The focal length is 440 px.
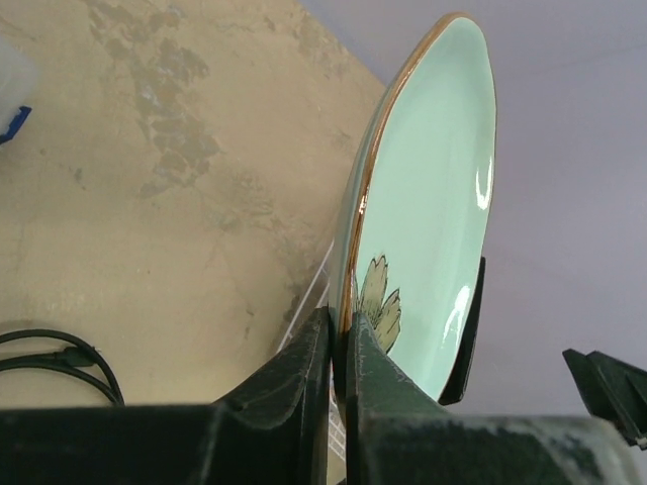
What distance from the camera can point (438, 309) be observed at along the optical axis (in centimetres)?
26.0

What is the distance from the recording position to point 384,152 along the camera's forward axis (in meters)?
0.165

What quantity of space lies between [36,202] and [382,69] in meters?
0.661

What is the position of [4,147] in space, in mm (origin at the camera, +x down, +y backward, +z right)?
(-67, -324, -221)

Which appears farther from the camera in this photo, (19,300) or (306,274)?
(306,274)

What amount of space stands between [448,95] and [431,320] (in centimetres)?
12.7

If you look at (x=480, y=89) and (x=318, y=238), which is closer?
(x=480, y=89)

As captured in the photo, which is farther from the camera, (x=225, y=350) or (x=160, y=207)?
(x=225, y=350)

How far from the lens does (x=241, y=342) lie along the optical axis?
0.496 m

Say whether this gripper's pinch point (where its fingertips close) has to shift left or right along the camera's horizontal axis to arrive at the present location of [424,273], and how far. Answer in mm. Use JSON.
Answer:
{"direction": "right", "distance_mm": 48}

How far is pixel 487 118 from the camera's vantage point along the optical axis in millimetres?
236

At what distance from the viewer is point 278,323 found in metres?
0.551

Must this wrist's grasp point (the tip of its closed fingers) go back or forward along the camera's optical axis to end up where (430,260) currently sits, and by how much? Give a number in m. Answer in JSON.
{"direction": "forward", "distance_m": 0.091}

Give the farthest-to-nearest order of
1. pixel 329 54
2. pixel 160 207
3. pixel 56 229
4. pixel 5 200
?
pixel 329 54
pixel 160 207
pixel 56 229
pixel 5 200

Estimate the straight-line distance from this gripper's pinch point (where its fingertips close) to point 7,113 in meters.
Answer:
0.267

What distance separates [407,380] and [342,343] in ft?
0.085

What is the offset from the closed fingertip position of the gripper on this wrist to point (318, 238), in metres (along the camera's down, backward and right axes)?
(-0.030, -0.493, -0.012)

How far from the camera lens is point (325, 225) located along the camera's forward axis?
25.87 inches

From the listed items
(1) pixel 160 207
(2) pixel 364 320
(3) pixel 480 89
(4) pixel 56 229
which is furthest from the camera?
(1) pixel 160 207

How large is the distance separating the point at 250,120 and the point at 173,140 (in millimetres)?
121

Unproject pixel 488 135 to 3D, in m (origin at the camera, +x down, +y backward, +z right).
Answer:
(-0.062, -0.246, 0.096)

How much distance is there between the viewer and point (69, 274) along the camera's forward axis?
0.353 m

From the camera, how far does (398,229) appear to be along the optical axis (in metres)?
0.195

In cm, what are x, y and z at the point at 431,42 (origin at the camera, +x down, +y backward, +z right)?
(-7.2, -15.5, 3.9)

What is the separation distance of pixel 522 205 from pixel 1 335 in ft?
2.639

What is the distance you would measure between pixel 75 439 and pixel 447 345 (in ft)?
0.834

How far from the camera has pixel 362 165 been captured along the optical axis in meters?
0.128
